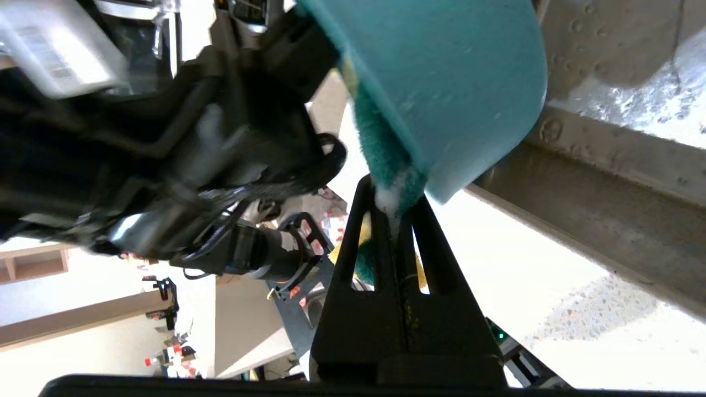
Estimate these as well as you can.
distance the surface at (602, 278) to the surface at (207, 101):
26.8 cm.
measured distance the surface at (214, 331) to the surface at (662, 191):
154.5 cm.
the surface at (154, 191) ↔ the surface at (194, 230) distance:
3.3 cm.
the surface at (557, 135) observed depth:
43.5 cm.
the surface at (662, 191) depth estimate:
35.4 cm.
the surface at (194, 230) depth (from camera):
20.4 cm.
